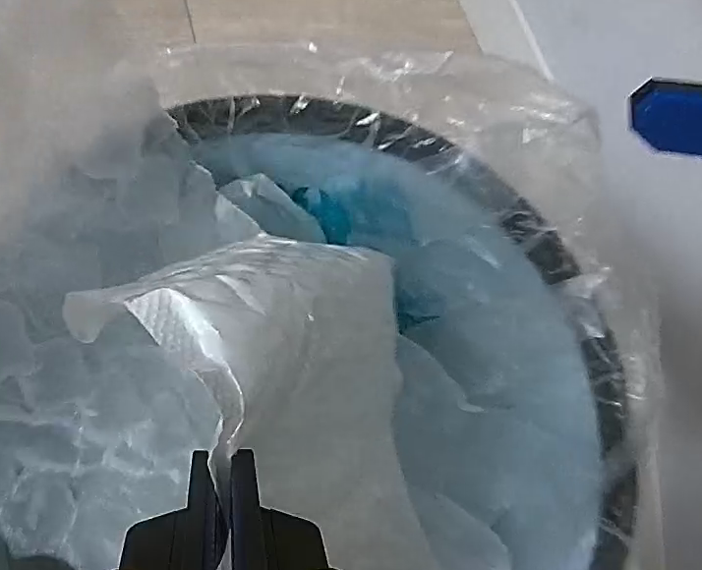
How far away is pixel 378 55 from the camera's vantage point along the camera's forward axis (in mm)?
173

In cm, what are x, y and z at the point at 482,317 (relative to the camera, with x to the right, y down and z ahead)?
(5.1, 1.2, 23.3)

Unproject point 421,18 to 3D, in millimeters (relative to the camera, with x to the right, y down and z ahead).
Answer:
(91, -303, 647)

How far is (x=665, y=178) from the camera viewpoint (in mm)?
493

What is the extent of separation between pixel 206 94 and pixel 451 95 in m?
0.08

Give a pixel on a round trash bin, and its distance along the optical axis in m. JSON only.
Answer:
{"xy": [561, 251], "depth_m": 0.204}

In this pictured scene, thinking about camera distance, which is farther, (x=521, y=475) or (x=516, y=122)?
(x=521, y=475)

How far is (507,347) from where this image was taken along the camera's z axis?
0.23m

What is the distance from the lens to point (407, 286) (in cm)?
24.8

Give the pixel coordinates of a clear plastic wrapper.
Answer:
(285, 319)

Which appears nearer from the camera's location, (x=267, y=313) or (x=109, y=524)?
(x=267, y=313)

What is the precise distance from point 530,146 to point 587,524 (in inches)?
5.26

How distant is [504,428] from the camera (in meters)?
0.23

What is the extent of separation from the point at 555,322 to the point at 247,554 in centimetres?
16.0

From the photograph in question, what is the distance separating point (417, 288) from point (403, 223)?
0.119ft

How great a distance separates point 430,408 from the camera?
24.0 centimetres

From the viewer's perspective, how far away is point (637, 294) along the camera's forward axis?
0.21 meters

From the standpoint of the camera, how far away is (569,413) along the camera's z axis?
8.44 inches
